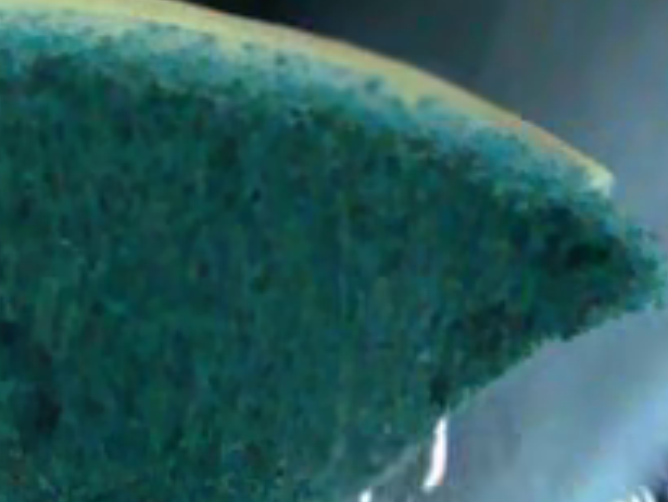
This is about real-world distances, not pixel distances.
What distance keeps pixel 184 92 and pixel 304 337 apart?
17mm

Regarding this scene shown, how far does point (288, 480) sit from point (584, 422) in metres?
0.077

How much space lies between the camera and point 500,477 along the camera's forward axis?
0.472 ft

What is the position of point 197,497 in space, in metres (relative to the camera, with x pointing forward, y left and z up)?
(0.068, 0.009, -0.016)

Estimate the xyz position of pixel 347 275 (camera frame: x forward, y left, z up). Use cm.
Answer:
(6.6, 0.0, -0.2)

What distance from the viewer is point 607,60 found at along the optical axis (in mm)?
113

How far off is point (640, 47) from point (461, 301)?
55 millimetres

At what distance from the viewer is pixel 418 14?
0.109m

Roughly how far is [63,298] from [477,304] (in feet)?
0.083

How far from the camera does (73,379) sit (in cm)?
6.4

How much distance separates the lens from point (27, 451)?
66 millimetres

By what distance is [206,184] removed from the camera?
0.202ft

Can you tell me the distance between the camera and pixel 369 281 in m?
0.066

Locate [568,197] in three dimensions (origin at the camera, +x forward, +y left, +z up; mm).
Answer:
(67, -13, 3)

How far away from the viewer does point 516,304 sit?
69 millimetres

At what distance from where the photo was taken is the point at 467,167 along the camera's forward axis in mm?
65
